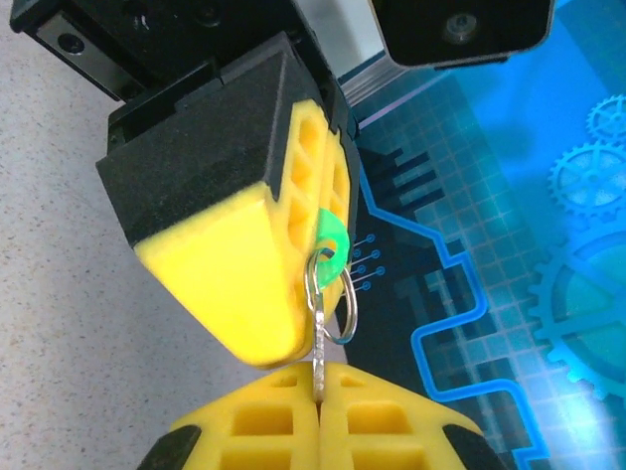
farther one between the silver key at pixel <318, 338> and the surface at <219, 377> ... surface at <219, 377>
distant one of the surface at <555, 204>, the surface at <231, 183> ... surface at <555, 204>
depth difference (the surface at <114, 254> farther than the surface at <321, 379>) (centimetres) ... 38.5
camera depth of the surface at <253, 290> (centimetres) ... 8.2
the surface at <223, 318> distance from viewpoint (centimetres) ... 8.6
